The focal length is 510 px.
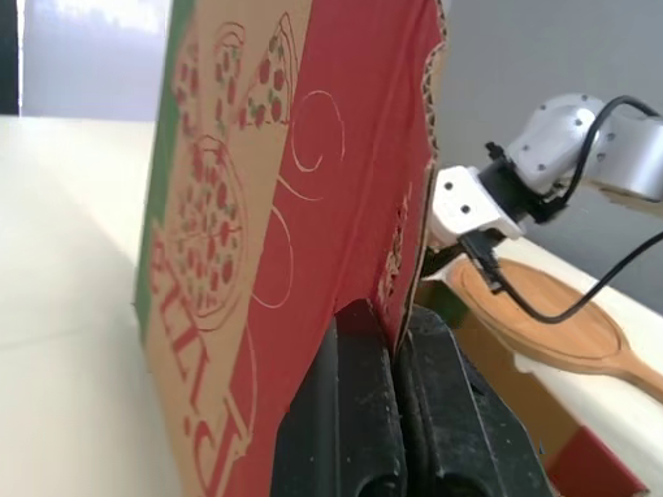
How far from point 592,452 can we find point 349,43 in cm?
28.7

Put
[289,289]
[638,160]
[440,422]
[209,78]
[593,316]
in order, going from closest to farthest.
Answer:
[440,422] < [289,289] < [209,78] < [638,160] < [593,316]

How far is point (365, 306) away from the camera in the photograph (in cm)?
8.9

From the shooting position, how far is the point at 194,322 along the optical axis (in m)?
0.208

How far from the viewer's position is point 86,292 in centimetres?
36.3

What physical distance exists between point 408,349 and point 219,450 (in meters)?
0.126

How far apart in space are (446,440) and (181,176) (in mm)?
194

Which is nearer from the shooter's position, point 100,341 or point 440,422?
point 440,422

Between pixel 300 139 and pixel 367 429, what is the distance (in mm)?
93

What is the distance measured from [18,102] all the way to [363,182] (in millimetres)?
808

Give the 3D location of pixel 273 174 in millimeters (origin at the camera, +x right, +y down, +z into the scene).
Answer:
(-17, -21, 151)

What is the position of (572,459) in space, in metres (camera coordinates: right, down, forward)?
(0.147, 0.128, 0.304)

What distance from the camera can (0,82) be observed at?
28.48 inches

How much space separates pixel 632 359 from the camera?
1.634 ft

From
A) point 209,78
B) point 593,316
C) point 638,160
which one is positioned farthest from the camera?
point 593,316

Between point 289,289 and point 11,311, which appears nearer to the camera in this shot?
point 289,289

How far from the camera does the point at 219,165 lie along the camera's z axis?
18.9 centimetres

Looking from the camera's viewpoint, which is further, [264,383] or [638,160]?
[638,160]

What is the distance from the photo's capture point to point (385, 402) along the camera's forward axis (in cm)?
6.4

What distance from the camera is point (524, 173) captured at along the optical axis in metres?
0.348

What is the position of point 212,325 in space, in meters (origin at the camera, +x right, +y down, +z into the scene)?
(-0.044, 0.029, 0.189)

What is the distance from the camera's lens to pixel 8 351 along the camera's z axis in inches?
11.72

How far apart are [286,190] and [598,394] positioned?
1.351 feet
